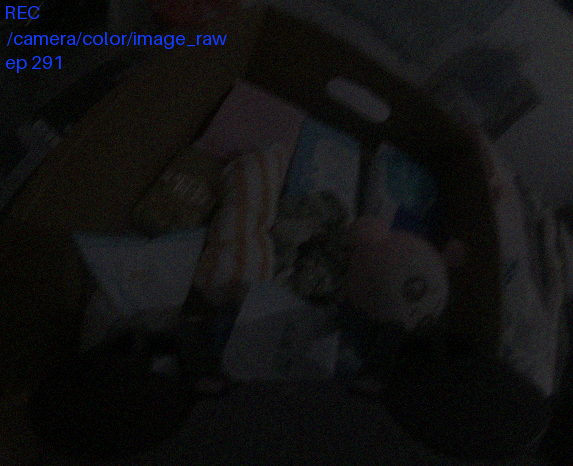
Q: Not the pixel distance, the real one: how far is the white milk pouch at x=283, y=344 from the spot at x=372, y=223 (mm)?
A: Around 113mm
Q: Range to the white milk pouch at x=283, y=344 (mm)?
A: Around 120mm
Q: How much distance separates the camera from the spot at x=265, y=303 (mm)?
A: Around 131mm
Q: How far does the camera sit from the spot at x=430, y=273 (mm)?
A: Around 178mm
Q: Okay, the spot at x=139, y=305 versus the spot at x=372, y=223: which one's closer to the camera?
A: The spot at x=139, y=305
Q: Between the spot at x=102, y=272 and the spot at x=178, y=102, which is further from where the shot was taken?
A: The spot at x=178, y=102
